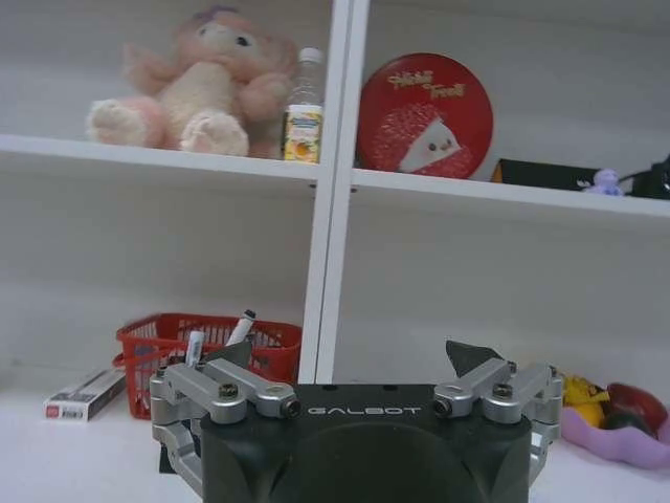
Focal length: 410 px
Quick one: depth of point (117, 56)? Reply in plain English. -> Estimated at 69 cm.
Tell me how far into the scene point (578, 248) sits, measured from the camera. Reply in plain English. -> I'd say 71 cm.
Point (112, 112) is how far from the camera? Reply in plain English. -> The camera is 47 cm from point (112, 112).
the depth at point (372, 58)? Reply in plain English. -> Around 69 cm.
what is distance between point (117, 56) and point (578, 248)
Reply in plain English. -> Estimated: 86 cm.
Looking at this photo, what's the depth of point (492, 144)? Reply in plain English. -> Point (492, 144) sits about 70 cm away.
does the camera sit more than 100 cm from point (21, 393)
Return a boolean. -> False
